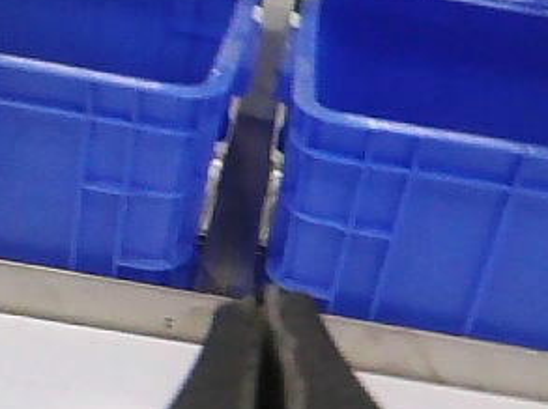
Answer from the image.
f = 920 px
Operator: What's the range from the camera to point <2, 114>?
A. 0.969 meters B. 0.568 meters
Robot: B
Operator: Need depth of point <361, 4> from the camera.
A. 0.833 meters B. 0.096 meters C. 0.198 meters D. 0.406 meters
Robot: A
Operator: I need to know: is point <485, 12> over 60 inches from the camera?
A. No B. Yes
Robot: A
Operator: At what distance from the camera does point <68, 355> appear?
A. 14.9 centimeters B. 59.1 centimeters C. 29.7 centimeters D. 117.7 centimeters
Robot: B
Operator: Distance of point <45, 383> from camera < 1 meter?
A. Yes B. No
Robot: A
